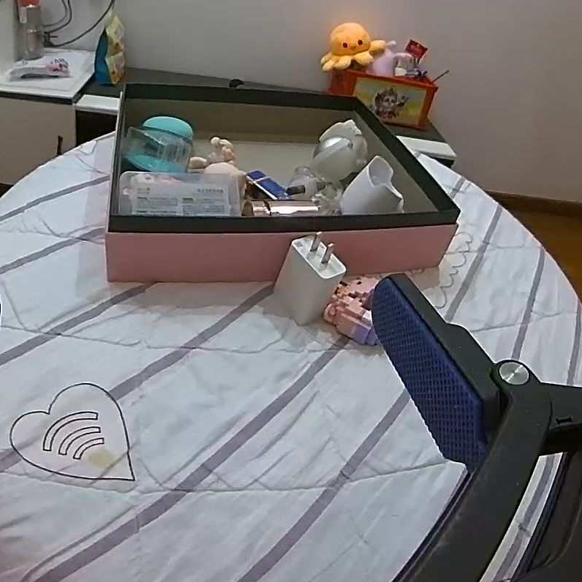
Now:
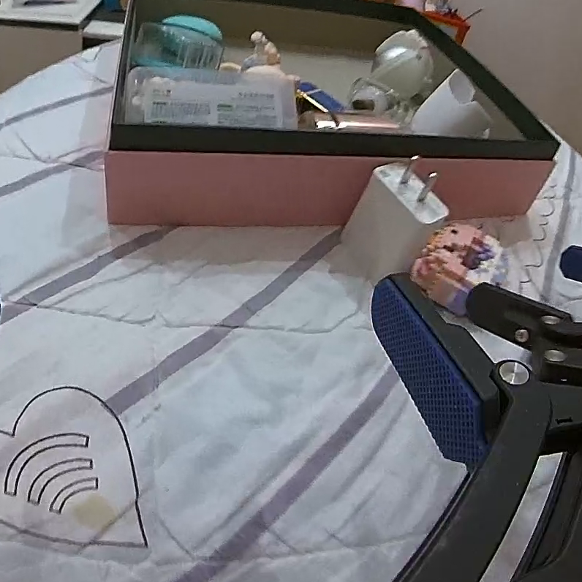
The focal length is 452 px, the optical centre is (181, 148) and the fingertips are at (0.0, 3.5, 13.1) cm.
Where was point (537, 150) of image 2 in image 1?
[439, 218]
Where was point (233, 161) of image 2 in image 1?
[193, 238]
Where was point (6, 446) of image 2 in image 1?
[44, 421]
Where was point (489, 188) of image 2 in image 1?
[396, 249]
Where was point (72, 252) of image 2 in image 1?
[83, 300]
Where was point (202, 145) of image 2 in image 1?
[172, 228]
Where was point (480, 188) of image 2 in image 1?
[387, 249]
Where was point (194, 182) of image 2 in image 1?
[166, 253]
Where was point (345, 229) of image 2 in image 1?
[276, 283]
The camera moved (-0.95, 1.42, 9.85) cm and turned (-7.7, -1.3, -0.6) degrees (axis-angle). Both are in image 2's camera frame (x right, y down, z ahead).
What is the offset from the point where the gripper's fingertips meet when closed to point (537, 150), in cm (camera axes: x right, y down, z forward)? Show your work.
In image 1: (439, 218)
Lens distortion: too large to triangulate
Depth ≈ 21.0 cm
Right of the camera ≈ 21.6 cm
Down from the camera ≈ 0.1 cm
Offset = (right, down, depth) - fingertips = (21.6, 0.1, 21.0) - (0.0, 3.5, 13.1) = (21.6, -3.4, 7.9) cm
Would the fingertips close on that exact spot? no
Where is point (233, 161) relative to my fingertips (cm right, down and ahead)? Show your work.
In image 1: (193, 238)
Lens distortion: small
Without the rotation = (193, 238) rotated by (7.7, 1.3, 0.6) degrees = (202, 176)
Disparity in x = 202 - 233 = -31 px
Pixels from centre = 202 - 181 = 21 px
Depth = (focal length · move right - pixels from centre · move ahead) / disparity = (452 · (-0.95) - 21 · 9.85) / (-31) = (-429.4 - 206.85) / (-31) = -636.25 / (-31) = 20.5 cm
Right of the camera = (x - centre x) · depth / focal length = (233 - 181) · 20.5 / 452 = 2.4 cm
Down from the camera = (y - centre y) · depth / focal length = (161 - 148) · 20.5 / 452 = 0.6 cm
Offset = (right, down, depth) - fingertips = (2.4, 0.6, 20.5) - (0.0, 3.5, 13.1) = (2.4, -2.9, 7.4) cm
Would the fingertips close on that exact spot? no
